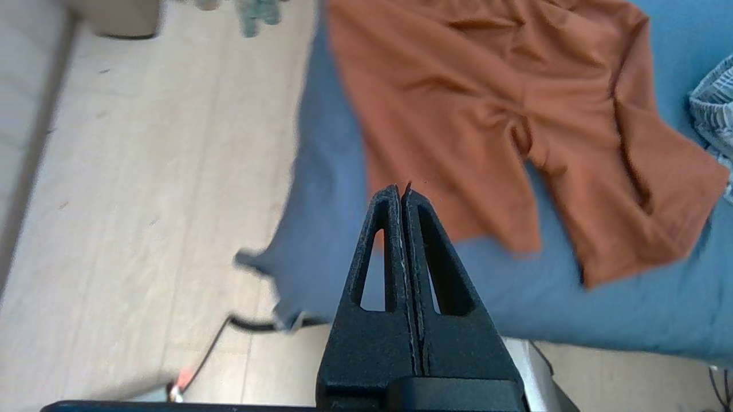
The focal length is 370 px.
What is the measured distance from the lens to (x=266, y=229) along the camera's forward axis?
1056mm

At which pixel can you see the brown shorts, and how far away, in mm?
(497,121), 472 mm

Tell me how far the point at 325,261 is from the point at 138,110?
0.932 meters

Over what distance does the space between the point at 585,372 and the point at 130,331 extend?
4.130 feet

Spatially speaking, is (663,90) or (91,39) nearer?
(663,90)

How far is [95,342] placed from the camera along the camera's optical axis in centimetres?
93.3

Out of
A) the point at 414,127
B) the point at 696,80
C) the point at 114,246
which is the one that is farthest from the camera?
the point at 114,246

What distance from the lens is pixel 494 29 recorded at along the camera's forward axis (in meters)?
0.504

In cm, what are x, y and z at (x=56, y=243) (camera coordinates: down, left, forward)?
(8.8, 81.0, 97.7)

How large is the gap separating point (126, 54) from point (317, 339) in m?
0.998

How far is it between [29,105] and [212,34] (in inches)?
20.28

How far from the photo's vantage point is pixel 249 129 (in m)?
1.110

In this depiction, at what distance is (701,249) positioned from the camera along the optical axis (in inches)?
21.17

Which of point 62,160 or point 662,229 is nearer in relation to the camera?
point 662,229

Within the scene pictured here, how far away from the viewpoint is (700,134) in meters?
0.566

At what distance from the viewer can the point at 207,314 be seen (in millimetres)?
984

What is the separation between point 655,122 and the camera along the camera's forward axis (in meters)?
0.517

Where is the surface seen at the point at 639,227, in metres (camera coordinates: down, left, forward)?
(0.023, -0.353, 0.481)
